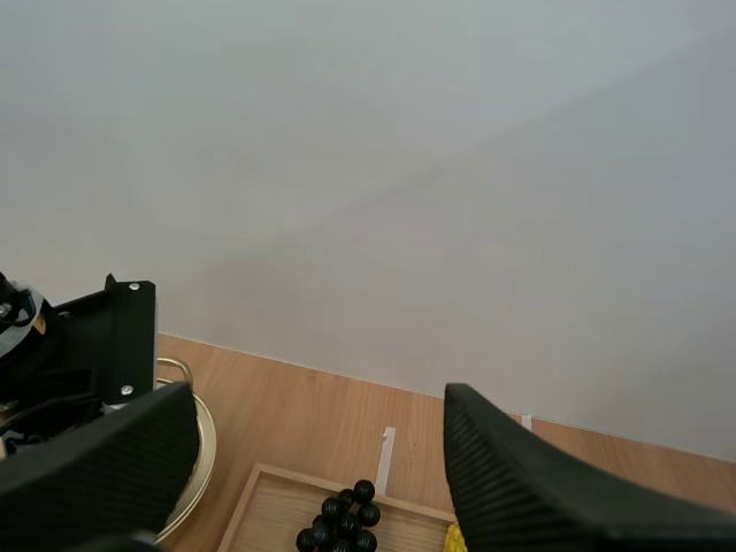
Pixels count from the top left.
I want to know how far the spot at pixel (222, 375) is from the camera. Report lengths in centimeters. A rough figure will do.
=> It's roughly 55 centimeters from the lens.
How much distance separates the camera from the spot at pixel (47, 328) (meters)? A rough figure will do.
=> Close to 0.27 meters.
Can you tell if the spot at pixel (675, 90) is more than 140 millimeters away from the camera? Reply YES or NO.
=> YES
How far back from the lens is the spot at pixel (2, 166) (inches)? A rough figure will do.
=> It's roughly 18 inches from the lens.
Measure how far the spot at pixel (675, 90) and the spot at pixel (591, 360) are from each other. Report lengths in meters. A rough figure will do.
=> It comes to 0.28 meters.
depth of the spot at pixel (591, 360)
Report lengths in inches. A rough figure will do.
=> The spot at pixel (591, 360) sits about 19 inches away.
